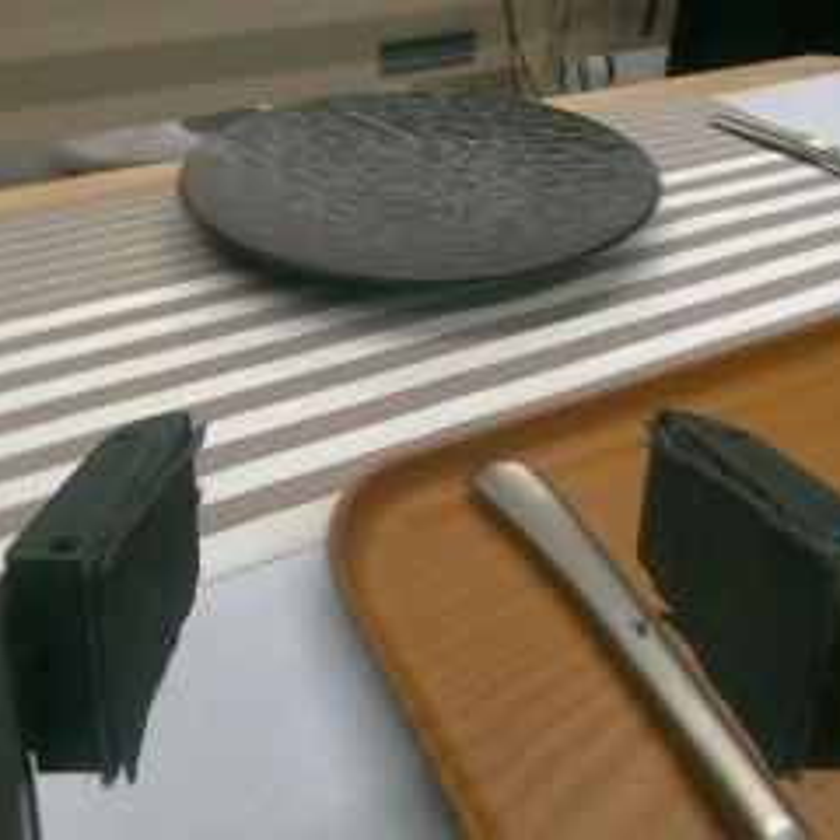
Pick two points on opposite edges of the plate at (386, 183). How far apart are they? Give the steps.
Real size ~ 19.9 cm
Opposite edges: (180, 187), (659, 187)
Size in pixels = 659 - 180 = 479 px
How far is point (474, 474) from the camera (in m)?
0.208
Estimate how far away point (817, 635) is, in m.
0.071
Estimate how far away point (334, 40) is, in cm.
139.3
